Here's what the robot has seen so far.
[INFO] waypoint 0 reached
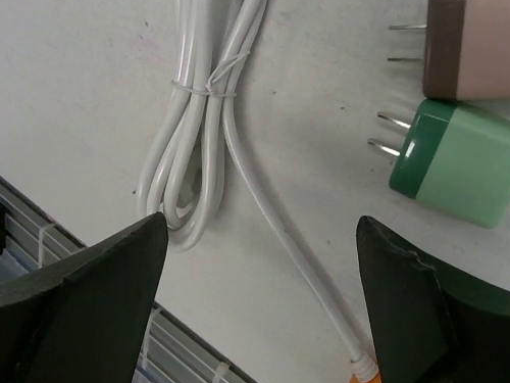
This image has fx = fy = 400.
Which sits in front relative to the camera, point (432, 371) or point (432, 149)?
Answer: point (432, 371)
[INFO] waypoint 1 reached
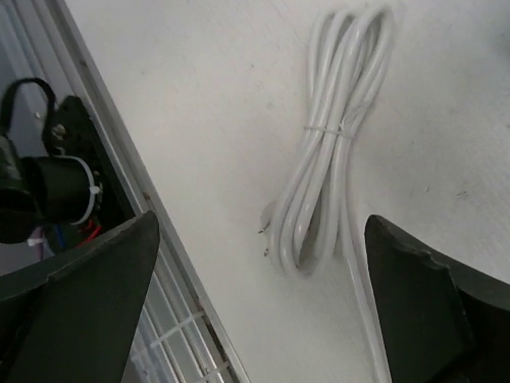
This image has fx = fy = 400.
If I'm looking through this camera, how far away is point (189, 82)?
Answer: ~336 mm
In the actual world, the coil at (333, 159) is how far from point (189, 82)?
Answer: ~157 mm
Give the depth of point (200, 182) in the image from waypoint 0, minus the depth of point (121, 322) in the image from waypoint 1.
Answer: 115 mm
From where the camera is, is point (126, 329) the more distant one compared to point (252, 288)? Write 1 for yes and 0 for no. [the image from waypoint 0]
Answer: 0
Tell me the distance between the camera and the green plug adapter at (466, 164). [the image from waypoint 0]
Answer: ~144 mm
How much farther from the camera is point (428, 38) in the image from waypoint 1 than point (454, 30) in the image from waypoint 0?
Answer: 96 mm
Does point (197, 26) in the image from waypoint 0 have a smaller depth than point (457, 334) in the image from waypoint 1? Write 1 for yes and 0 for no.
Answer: 0
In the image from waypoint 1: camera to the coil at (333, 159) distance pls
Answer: ~243 mm
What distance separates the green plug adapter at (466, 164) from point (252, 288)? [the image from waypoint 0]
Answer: ~162 mm
